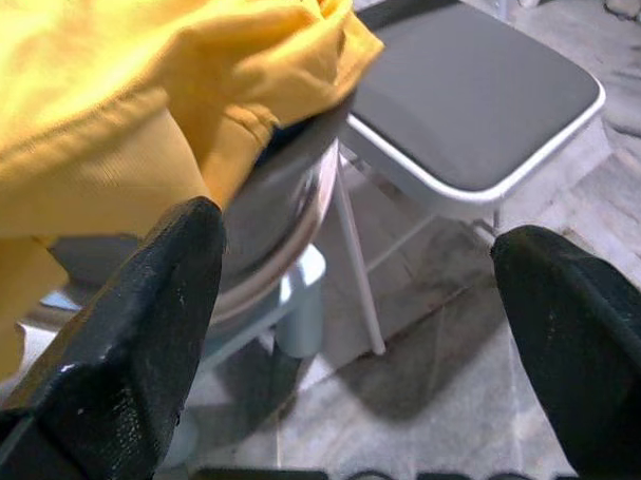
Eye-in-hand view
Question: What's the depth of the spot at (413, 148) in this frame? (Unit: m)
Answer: 0.506

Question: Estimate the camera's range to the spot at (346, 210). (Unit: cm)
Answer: 60.4

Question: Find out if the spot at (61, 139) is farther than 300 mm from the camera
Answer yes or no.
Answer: No.

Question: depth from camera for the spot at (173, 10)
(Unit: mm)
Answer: 177

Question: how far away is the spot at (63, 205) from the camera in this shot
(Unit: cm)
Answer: 13.5

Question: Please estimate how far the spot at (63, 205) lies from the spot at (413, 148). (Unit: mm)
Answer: 432

